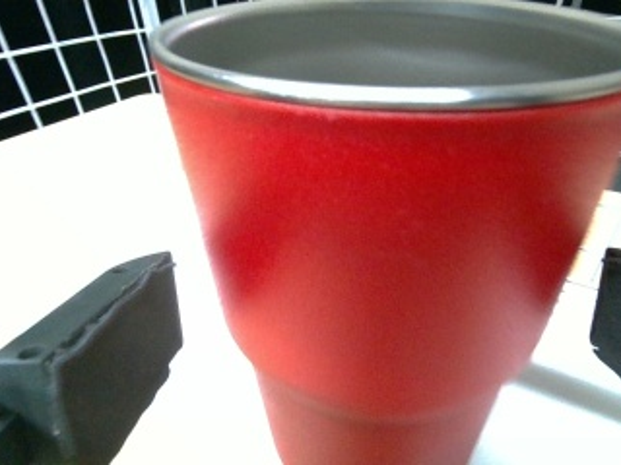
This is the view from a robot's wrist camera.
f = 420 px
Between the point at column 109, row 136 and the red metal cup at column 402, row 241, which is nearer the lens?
red metal cup at column 402, row 241

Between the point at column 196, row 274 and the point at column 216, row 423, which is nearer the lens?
point at column 216, row 423

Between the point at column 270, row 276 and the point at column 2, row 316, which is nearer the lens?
point at column 270, row 276

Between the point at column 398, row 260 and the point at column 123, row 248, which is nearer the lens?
point at column 398, row 260

